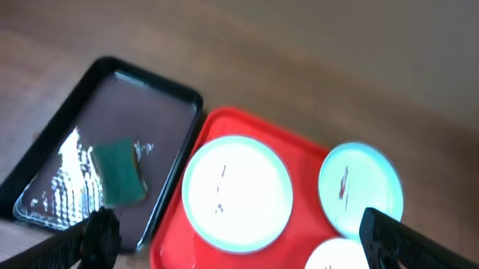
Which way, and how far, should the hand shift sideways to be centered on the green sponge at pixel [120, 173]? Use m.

Just about 0.170 meters to the left.

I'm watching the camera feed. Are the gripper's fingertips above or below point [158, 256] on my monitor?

In the 2D image, the gripper's fingertips are above point [158, 256].

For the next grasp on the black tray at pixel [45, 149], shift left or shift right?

I'd say left.

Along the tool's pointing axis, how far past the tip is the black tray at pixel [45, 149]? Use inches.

8.8 inches forward.

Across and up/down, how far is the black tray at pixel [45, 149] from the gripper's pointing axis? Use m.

The gripper should go 0.276 meters to the left and 0.096 meters down.

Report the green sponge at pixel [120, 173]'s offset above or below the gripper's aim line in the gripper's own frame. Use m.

You'd move 0.128 meters down.

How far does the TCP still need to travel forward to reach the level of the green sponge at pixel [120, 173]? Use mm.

212 millimeters.

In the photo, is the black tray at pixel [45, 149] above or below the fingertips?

In the photo, the black tray at pixel [45, 149] is above the fingertips.

